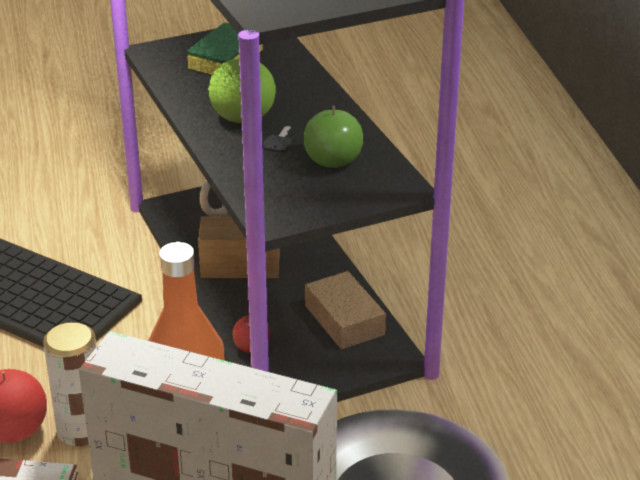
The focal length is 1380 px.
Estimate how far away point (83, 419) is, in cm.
144.7
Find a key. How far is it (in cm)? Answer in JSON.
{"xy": [278, 142], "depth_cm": 151.0}
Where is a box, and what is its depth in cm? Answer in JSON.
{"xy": [345, 310], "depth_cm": 159.1}
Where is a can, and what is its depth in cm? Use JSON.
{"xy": [65, 379], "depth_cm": 141.3}
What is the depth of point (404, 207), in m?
1.41
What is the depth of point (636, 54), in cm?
183.1
